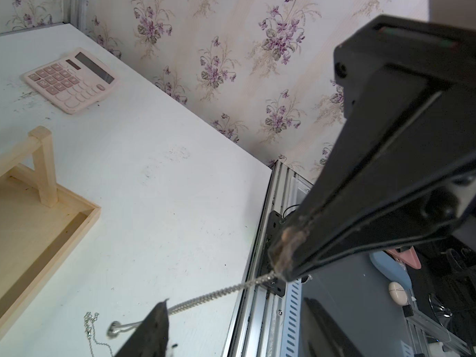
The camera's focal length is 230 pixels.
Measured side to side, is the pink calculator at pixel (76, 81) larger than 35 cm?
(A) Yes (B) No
B
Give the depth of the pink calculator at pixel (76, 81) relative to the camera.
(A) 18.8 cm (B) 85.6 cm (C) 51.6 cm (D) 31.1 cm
C
